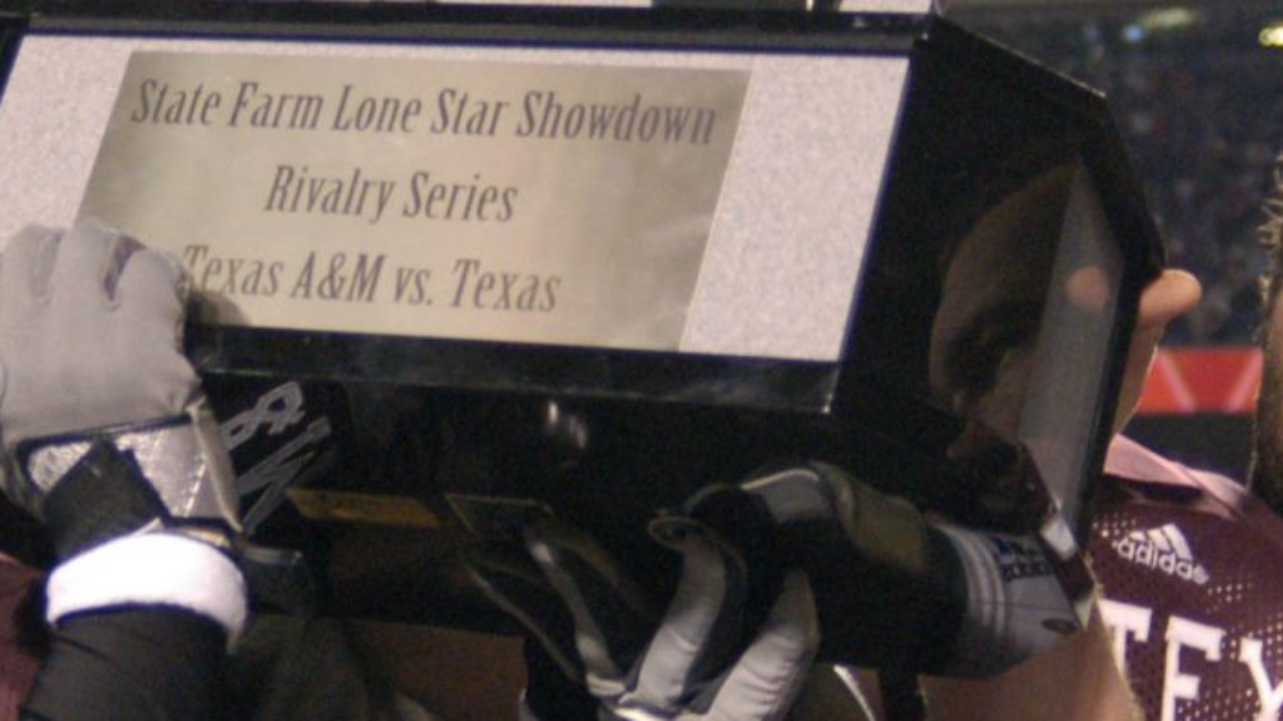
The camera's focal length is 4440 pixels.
The maximum extent of the black glove at (906, 572) is roughly 0.20 meters.
The range from the camera to the white football glove at (90, 411) is 2.22 meters.
From the look of it, the black glove at (906, 572) is 2.14 meters from the camera.
